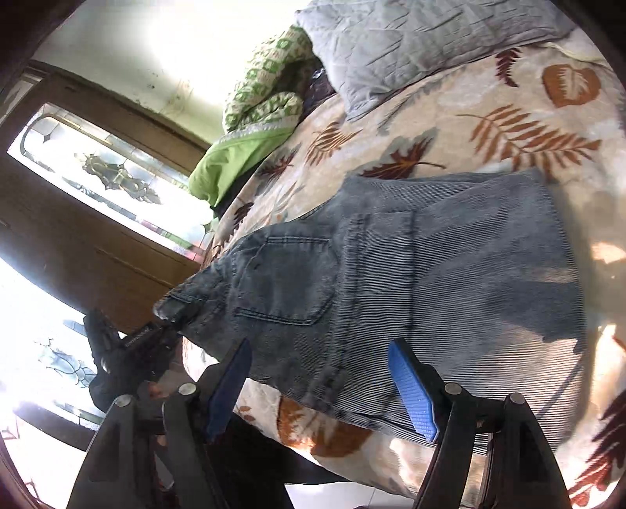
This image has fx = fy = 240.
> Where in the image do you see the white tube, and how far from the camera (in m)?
There isn't a white tube in this view.
> Is the spot at 193,235 more in the foreground than the spot at 394,119?
no
